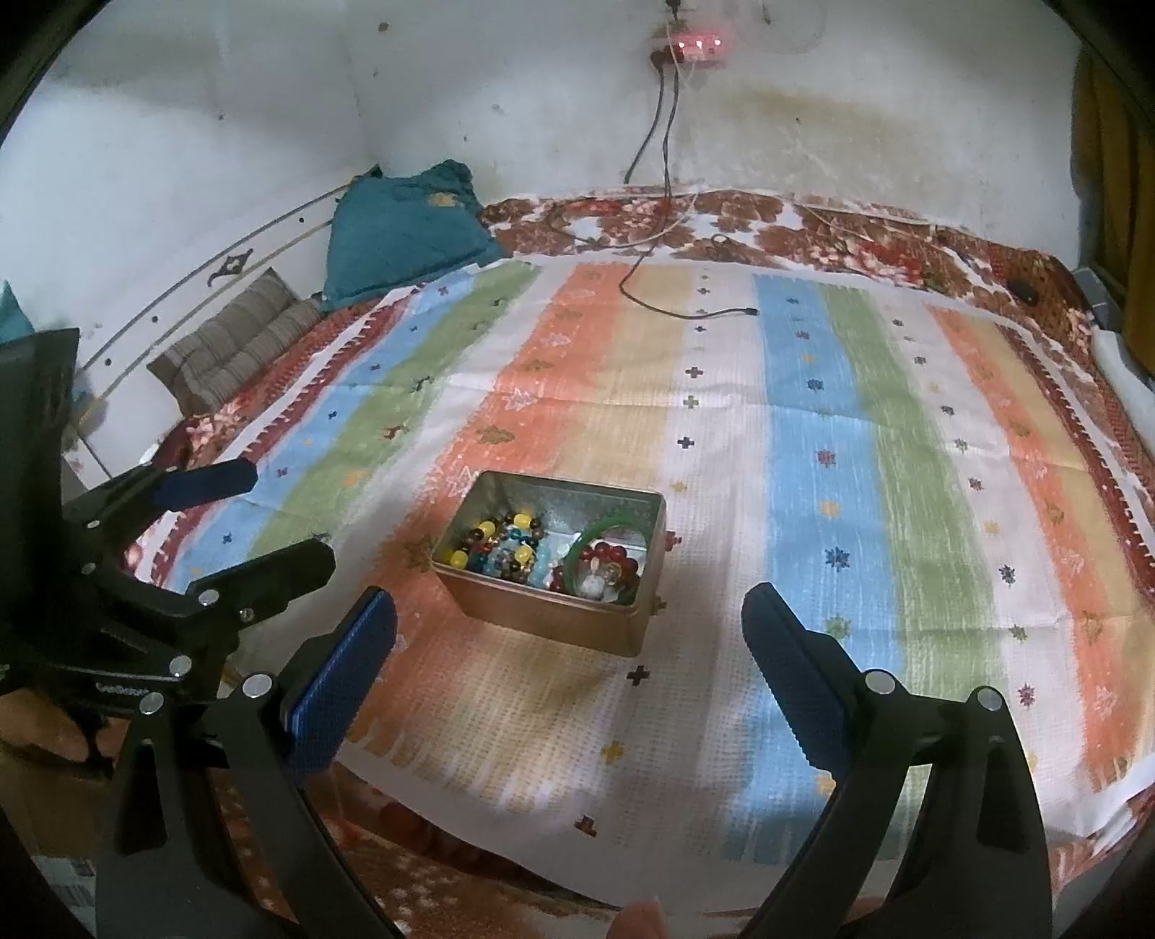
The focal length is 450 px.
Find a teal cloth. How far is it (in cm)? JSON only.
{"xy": [398, 230], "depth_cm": 84.1}
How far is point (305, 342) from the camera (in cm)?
72.5
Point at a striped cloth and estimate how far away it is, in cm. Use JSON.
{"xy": [875, 451], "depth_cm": 36.6}
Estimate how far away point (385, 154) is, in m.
1.01
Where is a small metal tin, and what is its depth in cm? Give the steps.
Pixel: (567, 506)
Edges: (530, 633), (565, 479)
Span in pixels = sqrt((565 - 530)^2 + (633 - 479)^2) = 158 px
Actual span: about 11.0 cm
Distance from the camera = focal length * actual span / span in pixels = 450 * 11.0 / 158 = 31.3 cm
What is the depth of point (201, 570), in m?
0.35
